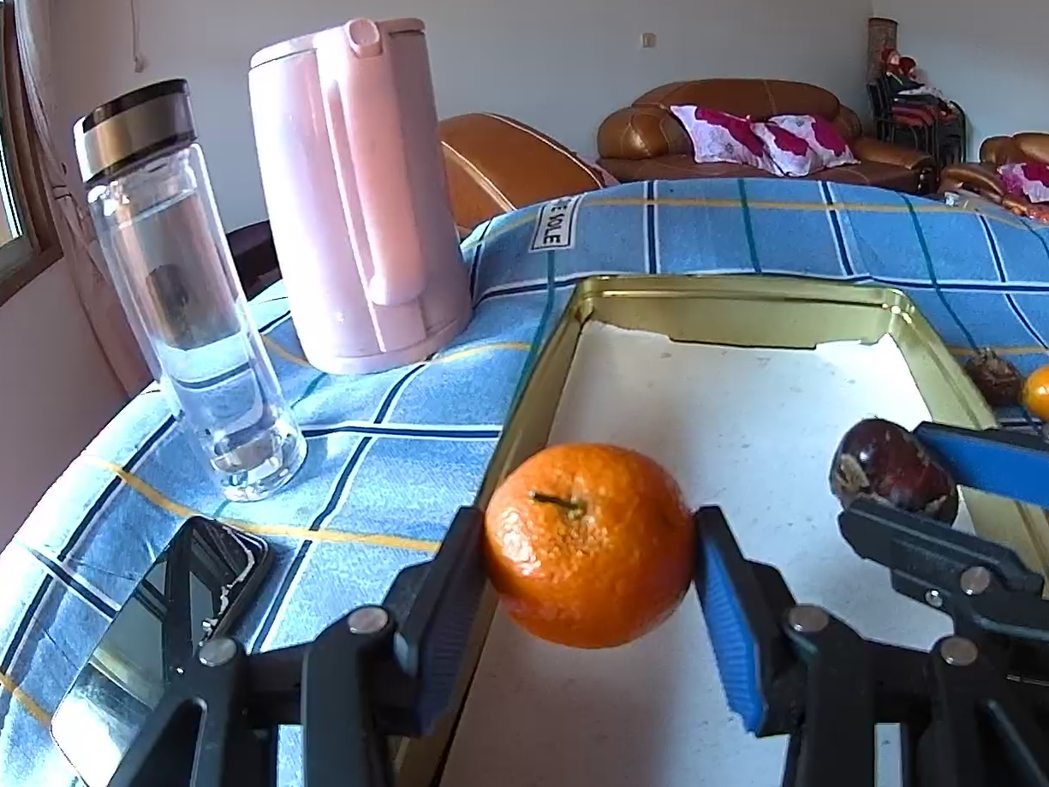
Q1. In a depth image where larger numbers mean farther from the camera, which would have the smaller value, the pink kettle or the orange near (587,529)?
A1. the orange

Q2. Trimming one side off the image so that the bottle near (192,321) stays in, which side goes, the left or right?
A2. right

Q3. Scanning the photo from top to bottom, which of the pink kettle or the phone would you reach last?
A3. the phone

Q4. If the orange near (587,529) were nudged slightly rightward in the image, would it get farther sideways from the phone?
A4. yes

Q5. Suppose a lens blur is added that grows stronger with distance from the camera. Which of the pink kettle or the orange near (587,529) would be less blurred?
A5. the orange

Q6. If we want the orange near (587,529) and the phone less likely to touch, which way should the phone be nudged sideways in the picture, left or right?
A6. left

